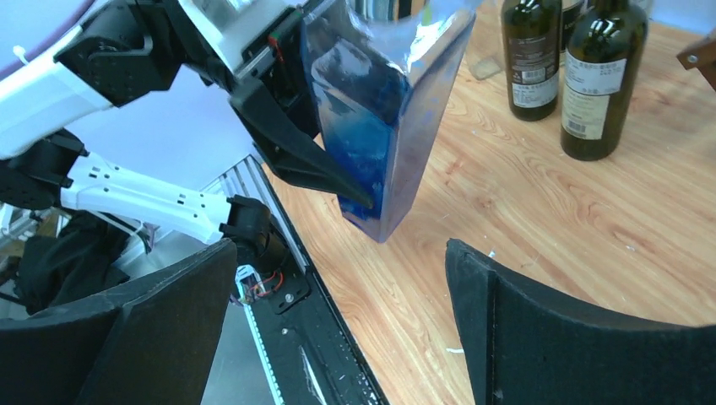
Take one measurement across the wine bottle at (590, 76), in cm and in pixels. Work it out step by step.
Real size ~ 7.7 cm
Edges: (566, 70), (633, 87)
Size in pixels = sqrt((633 - 566)**2 + (87 - 70)**2) = 69 px
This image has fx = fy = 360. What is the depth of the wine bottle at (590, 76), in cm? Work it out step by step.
Depth = focal length * real size / size in pixels = 360 * 7.7 / 69 = 40.2 cm
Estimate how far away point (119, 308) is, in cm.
7.7
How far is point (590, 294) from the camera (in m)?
0.428
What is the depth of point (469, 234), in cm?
53.1
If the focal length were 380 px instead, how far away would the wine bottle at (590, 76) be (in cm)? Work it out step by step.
Depth = focal length * real size / size in pixels = 380 * 7.7 / 69 = 42.4 cm
